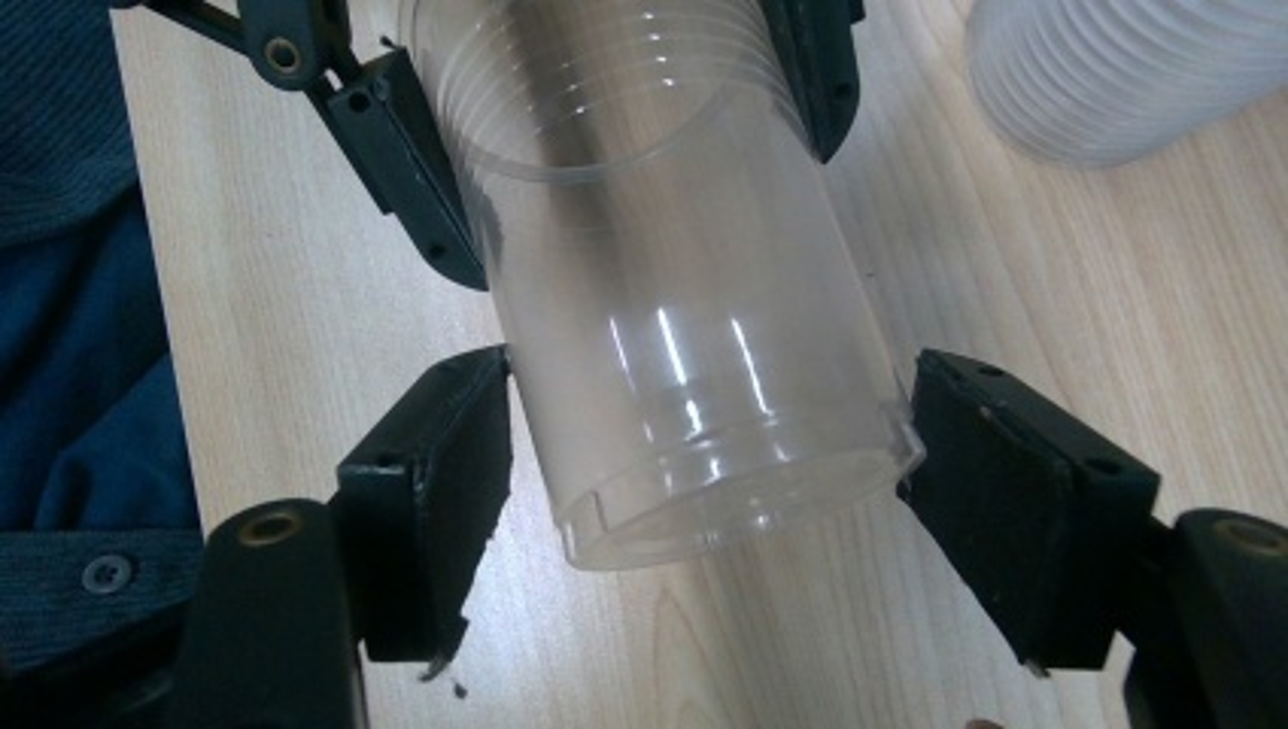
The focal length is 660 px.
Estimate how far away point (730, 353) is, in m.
0.089
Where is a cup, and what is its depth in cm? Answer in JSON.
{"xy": [685, 305], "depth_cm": 9.1}
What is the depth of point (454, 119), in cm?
10.7
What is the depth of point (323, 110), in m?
0.102
